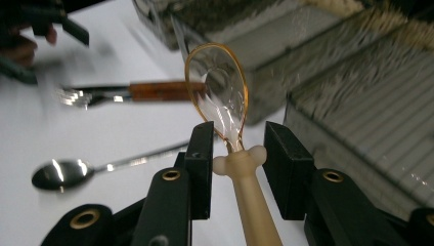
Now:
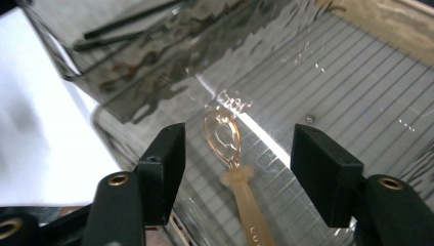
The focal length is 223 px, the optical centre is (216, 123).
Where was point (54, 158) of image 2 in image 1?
[124, 66]
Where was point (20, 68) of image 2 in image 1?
[105, 28]
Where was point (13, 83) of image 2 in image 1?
[100, 35]
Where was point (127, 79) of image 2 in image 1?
[182, 13]
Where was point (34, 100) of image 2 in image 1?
[113, 42]
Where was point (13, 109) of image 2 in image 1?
[99, 45]
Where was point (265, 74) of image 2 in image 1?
[263, 30]
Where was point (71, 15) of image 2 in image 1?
out of view
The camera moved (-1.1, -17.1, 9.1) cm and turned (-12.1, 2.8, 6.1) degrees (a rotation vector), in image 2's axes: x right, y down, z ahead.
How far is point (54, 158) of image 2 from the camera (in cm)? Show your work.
Same point in image 1: (124, 66)
Lens distortion: small
With the camera's turn undone = (124, 66) rotated by (12.1, -2.8, -6.1) degrees = (94, 22)
Disparity in y = 22 - 158 = -136 px
Pixels from centre = 22 - 123 = -101 px
Depth = (focal length * move down - pixels from centre * move ahead) / disparity = (223 * (-17.1) - (-101) * 9.1) / (-136) = (-3813.3 - (-919.1)) / (-136) = -2894.2 / (-136) = 21.3 cm
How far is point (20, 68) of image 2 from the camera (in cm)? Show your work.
Same point in image 1: (105, 28)
Lens distortion: small
With the camera's turn undone = (105, 28) rotated by (12.1, -2.8, -6.1) degrees = (63, -22)
Disparity in y = -22 - 68 = -90 px
Pixels from centre = -22 - 123 = -145 px
Depth = (focal length * move down - pixels from centre * move ahead) / disparity = (223 * (-17.1) - (-145) * 9.1) / (-90) = (-3813.3 - (-1319.5)) / (-90) = -2493.8 / (-90) = 27.7 cm
